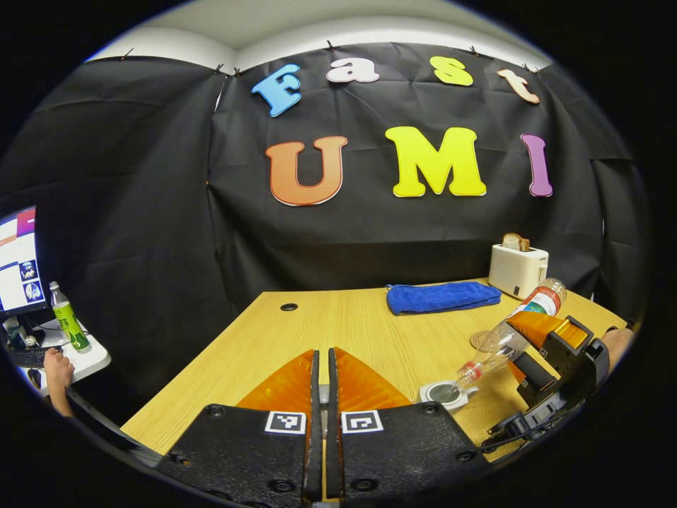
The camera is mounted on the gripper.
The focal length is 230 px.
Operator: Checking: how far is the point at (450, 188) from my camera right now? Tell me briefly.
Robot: Roughly 65.7cm.
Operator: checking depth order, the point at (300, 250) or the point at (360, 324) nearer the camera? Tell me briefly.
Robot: The point at (360, 324) is closest.
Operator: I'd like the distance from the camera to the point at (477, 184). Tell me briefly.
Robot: About 63.4cm.
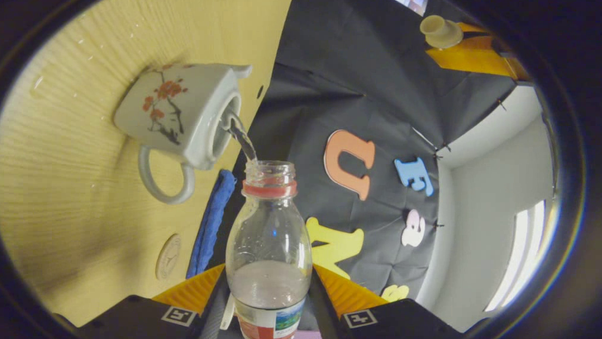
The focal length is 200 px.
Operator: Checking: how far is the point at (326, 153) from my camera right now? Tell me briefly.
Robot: Roughly 86.2cm.
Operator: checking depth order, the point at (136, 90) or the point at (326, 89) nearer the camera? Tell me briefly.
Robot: The point at (136, 90) is closest.
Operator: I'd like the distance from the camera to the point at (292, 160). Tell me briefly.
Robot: About 78.1cm.
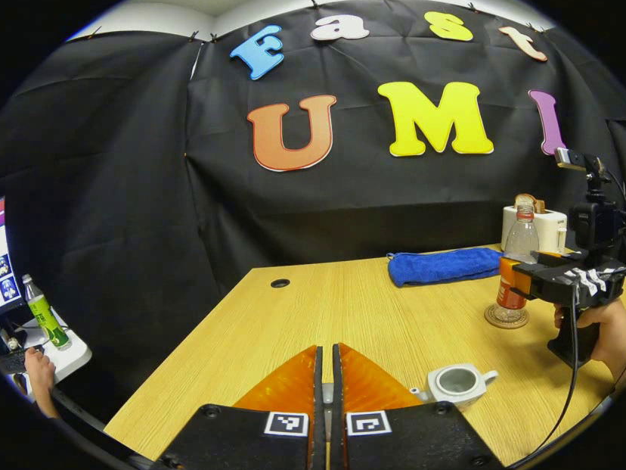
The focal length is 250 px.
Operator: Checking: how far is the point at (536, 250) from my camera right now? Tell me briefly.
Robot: Roughly 24.2cm.
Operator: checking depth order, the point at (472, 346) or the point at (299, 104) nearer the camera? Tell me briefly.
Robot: The point at (472, 346) is closest.
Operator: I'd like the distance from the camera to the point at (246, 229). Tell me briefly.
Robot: About 80.2cm.
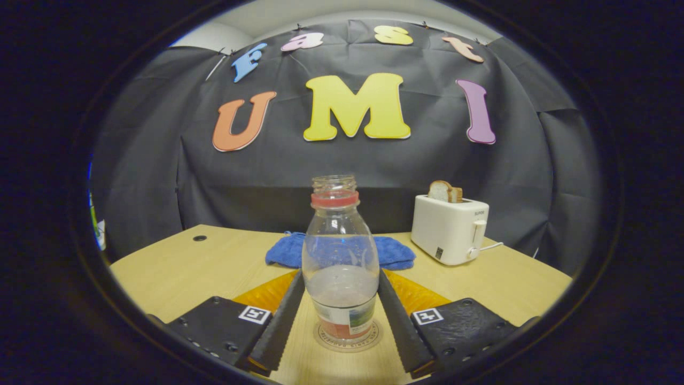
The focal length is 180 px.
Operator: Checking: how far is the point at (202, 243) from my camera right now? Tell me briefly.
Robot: Roughly 40.0cm.
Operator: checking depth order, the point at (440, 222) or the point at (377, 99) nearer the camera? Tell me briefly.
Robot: The point at (440, 222) is closest.
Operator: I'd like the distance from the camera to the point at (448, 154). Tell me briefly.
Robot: About 47.6cm.
